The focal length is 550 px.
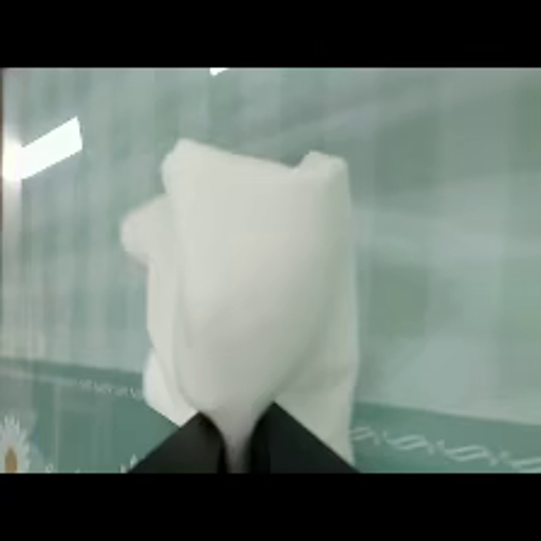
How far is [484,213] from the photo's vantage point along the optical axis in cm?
28.1

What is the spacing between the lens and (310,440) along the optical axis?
5.91 inches

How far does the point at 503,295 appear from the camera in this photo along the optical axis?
0.274 meters

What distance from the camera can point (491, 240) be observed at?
27.8 cm

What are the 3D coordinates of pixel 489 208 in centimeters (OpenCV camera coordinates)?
(12.8, -4.7, 27.9)

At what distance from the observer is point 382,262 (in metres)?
0.327

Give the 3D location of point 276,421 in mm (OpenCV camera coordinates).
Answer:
(13, 36, 167)

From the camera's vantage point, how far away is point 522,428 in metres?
0.266

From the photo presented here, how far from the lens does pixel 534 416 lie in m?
0.263

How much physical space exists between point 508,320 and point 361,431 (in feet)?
0.351

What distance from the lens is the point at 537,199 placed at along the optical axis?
10.32 inches

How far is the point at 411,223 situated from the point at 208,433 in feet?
0.676

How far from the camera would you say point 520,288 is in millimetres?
268

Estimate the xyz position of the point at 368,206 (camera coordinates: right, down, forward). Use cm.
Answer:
(8.1, -5.8, 33.5)
